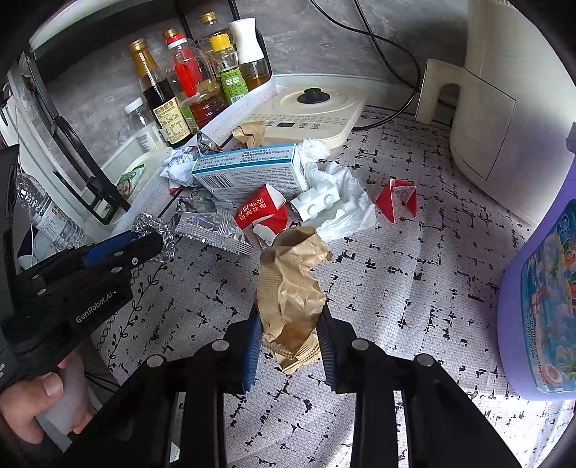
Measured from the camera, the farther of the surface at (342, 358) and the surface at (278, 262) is the surface at (278, 262).
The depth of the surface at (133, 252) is 12.5 centimeters.
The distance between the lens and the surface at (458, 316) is 13.5 centimeters.
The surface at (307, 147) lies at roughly 18.6 centimeters from the camera.
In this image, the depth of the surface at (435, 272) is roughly 15.9 centimeters.
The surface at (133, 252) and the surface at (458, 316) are 25.1 centimeters apart.
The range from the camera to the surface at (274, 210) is 20.8 centimeters.
